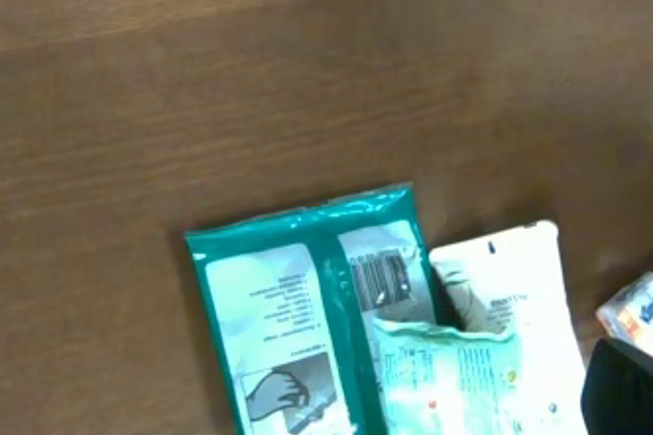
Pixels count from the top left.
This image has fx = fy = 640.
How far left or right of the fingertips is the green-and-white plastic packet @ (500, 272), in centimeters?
right by 13.4 centimeters

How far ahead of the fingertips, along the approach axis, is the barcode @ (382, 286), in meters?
0.231 meters

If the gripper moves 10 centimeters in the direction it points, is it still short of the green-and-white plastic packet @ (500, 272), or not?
yes

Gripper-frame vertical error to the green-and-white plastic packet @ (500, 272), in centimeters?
down by 15.6 centimeters

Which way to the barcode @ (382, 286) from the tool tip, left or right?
right

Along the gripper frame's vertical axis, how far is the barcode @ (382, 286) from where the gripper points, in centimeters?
down by 16.2 centimeters

